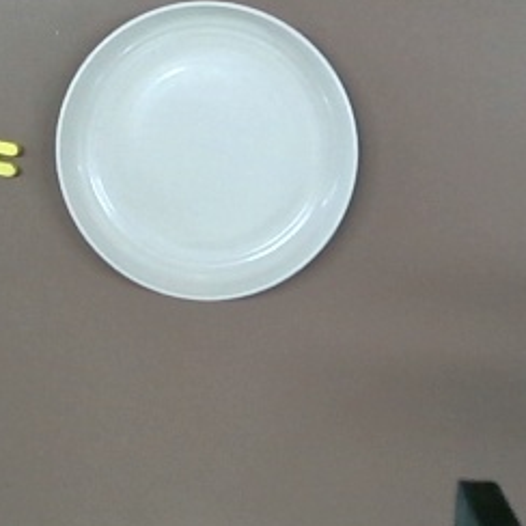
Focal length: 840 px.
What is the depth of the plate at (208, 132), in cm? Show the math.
Actual span ≈ 19.8 cm
Opposite edges: (57, 150), (356, 150)
Span in pixels = 356 - 57 = 299 px
Distance from the camera = focal length * actual span / span in pixels = 840 * 19.8 / 299 = 55.6 cm
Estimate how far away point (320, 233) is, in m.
0.565
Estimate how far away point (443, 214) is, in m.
0.583
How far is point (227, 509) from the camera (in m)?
0.617
